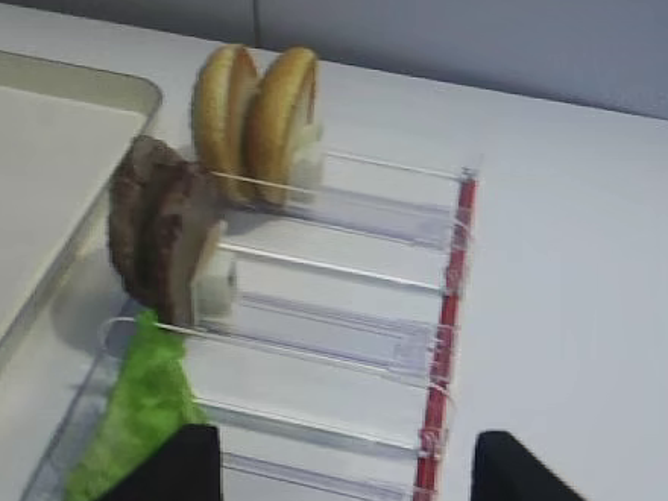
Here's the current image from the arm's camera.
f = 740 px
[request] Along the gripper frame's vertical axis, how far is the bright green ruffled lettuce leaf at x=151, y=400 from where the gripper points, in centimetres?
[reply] down: 7.3 centimetres
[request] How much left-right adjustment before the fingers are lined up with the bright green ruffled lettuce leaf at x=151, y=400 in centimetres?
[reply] left: 8.0 centimetres
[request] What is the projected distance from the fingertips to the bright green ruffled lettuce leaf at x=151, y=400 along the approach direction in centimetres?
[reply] 15.8 centimetres
